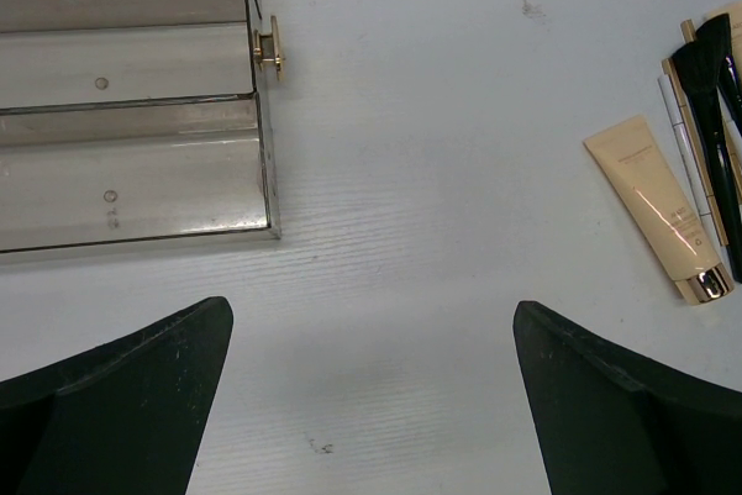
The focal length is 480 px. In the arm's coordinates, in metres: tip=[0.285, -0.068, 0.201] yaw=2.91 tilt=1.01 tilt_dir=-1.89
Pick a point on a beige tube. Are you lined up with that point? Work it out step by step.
Beige tube: pixel (624, 149)
Going straight down, the gripper lands at: (345, 309)
Offset right in the image: about 0.203 m
Offset up in the image: about 0.119 m
Image right, in the arm's axes = (cos(yaw), sin(yaw)) = (cos(2.91), sin(2.91)) = (-0.973, 0.230)
Image up, in the arm's axes = (-sin(yaw), cos(yaw)) = (-0.230, -0.973)
Move = offset right * image right + offset up * image up = 0.203 * (-0.973, 0.230) + 0.119 * (-0.230, -0.973) = (-0.225, -0.069) m
New position = tip + move = (0.285, -0.068) + (-0.225, -0.069) = (0.060, -0.137) m
Length of the move = sqrt((-0.225)^2 + (-0.069)^2) = 0.235 m
Lined up (within 0.02 m)? 0.235 >= 0.02, so no
